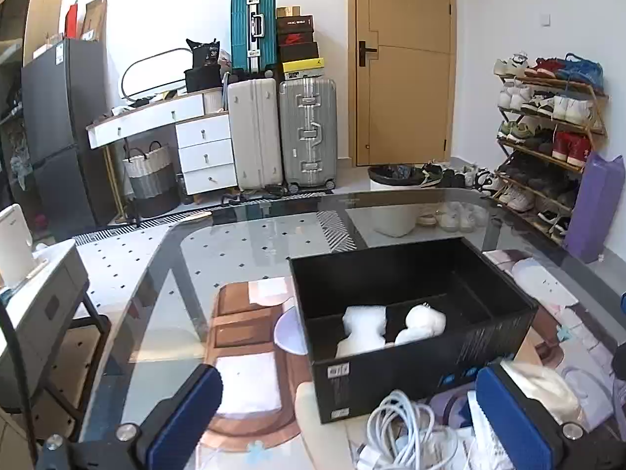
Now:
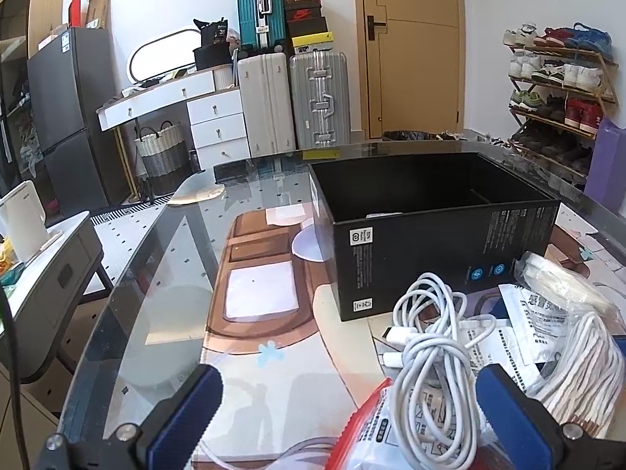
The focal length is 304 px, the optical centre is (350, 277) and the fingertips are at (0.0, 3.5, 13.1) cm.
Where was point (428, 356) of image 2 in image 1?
out of view
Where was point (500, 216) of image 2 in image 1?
[474, 334]
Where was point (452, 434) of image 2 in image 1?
out of view
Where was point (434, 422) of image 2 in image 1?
out of view
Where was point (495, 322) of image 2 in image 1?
[460, 434]
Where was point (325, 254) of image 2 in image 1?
[305, 347]
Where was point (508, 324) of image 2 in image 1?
[472, 434]
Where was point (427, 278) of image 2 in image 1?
[398, 396]
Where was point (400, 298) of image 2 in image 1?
[374, 409]
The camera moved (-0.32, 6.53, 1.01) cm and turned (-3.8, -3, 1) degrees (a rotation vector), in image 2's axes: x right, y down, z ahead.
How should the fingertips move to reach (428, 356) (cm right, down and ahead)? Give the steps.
Match in image 1: out of view, so can't triangulate
Estimated depth ≈ 12.8 cm
Right of the camera ≈ 3.4 cm
Down from the camera ≈ 3.5 cm
From the fingertips = (right, down, depth) − fingertips = (3.4, 3.5, 12.8) − (0.0, 3.5, 13.1) = (3.4, 0.0, -0.3) cm
Between the fingers? maybe
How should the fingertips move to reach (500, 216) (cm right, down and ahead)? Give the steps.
Match in image 1: (474, 334)
Lens distortion: too large to triangulate
Estimated depth ≈ 18.0 cm
Right of the camera ≈ 9.9 cm
Down from the camera ≈ -4.0 cm
From the fingertips = (right, down, depth) − fingertips = (9.9, -4.0, 18.0) − (0.0, 3.5, 13.1) = (9.9, -7.5, 4.9) cm
Between the fingers? no
